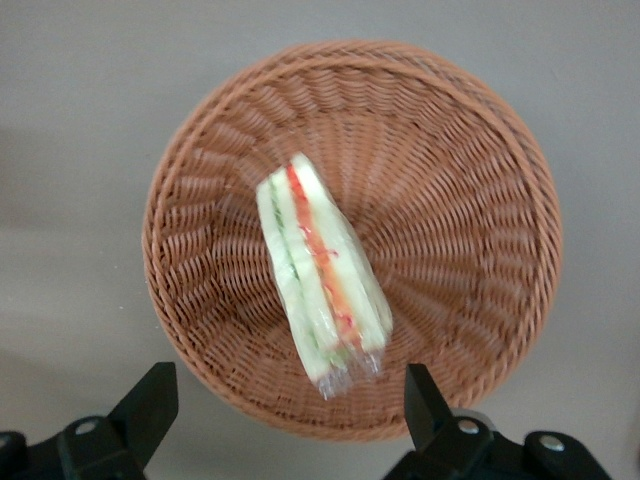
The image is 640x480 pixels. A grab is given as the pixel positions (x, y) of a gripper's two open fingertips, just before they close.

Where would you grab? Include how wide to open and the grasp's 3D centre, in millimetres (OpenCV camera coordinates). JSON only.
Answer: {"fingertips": [[272, 320], [390, 287]], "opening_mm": 74, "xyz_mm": [4, 35, 231]}

